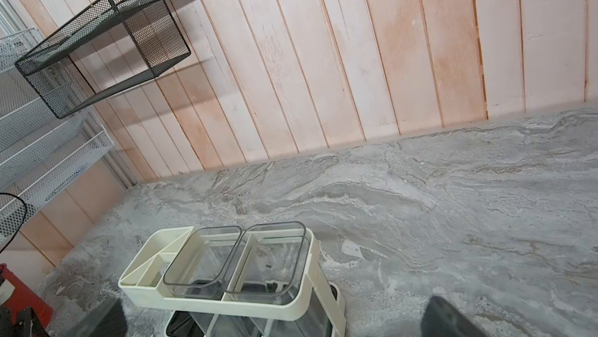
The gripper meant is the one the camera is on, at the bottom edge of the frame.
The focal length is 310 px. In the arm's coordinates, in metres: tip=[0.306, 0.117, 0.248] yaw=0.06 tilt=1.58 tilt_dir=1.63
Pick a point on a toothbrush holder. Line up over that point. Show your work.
Toothbrush holder: pixel (150, 264)
Spot straight below the gripper: below the picture
Error right in the picture: about -0.221 m
Error up in the picture: about 0.208 m
Picture right, in the arm's axes = (cos(yaw), sin(yaw)) = (cos(0.06), sin(0.06)) = (0.998, 0.060)
Picture up, in the arm's axes = (-sin(yaw), cos(yaw)) = (-0.060, 0.998)
Move = error right * picture right + error up * picture up = -0.221 * (0.998, 0.060) + 0.208 * (-0.060, 0.998) = (-0.233, 0.194) m
New position = tip + move = (0.306, 0.117) + (-0.233, 0.194) = (0.073, 0.311) m
Length of the move = sqrt((-0.233)^2 + 0.194^2) = 0.303 m
Already lined up (within 0.02 m)? 0.303 >= 0.02, so no
